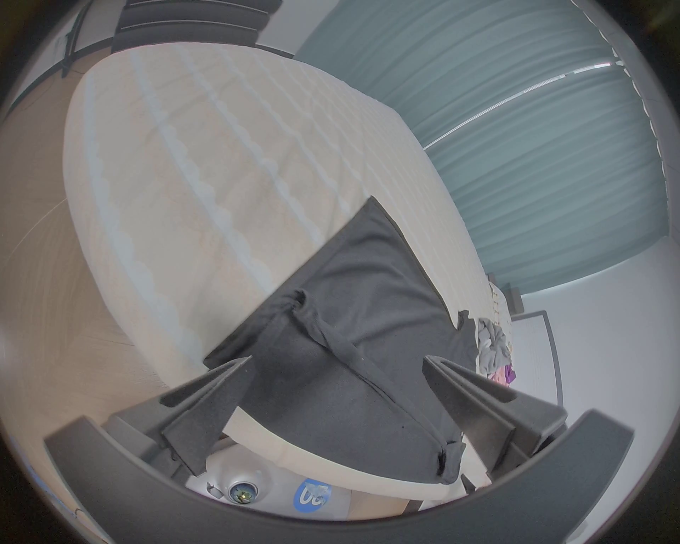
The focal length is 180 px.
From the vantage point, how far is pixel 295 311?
155 mm

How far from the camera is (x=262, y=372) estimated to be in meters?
0.125

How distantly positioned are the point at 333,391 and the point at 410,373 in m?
0.144

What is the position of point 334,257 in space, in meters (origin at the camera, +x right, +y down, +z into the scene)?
(-0.005, -0.016, 0.200)

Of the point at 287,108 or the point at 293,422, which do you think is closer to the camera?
the point at 293,422

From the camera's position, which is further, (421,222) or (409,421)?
(421,222)

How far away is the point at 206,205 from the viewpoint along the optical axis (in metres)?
0.126

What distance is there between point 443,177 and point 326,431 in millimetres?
1716

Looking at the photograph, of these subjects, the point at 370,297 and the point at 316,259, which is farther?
the point at 370,297

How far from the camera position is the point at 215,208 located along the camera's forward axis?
0.429ft

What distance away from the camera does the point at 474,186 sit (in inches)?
47.16

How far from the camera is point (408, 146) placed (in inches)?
27.31

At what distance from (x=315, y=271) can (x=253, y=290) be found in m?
0.062

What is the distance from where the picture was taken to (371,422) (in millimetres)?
173

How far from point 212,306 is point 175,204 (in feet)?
0.285

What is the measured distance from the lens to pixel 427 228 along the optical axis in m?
0.453

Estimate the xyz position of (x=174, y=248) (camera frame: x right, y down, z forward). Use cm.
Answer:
(-11.9, -1.7, 10.5)

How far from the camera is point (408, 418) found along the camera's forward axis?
0.215 metres

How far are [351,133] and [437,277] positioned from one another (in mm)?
383

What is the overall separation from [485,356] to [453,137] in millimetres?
1480

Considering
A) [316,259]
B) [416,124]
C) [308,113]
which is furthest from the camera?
[416,124]

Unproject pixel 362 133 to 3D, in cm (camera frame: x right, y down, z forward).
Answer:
(5.8, -34.0, 38.3)

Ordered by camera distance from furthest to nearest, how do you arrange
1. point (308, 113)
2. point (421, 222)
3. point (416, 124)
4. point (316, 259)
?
point (416, 124), point (421, 222), point (308, 113), point (316, 259)
